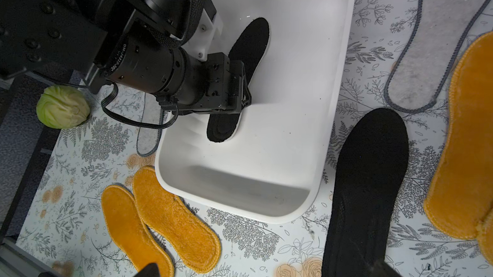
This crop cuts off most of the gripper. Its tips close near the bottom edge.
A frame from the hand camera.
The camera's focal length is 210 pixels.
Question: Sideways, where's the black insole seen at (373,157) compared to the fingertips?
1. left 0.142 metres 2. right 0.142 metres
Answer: 2

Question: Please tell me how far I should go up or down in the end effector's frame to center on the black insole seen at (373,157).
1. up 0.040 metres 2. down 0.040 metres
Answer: 2

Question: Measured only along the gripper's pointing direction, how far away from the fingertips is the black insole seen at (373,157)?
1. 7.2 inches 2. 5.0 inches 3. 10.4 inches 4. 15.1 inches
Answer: 1

